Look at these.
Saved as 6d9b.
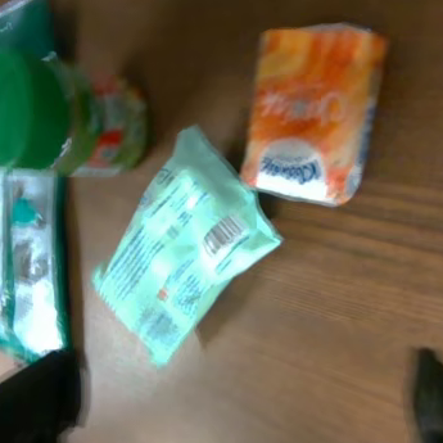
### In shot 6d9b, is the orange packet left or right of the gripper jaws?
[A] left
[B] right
[B]

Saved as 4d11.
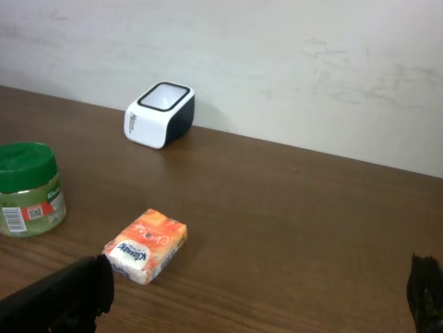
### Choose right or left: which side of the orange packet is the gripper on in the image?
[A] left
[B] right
[B]

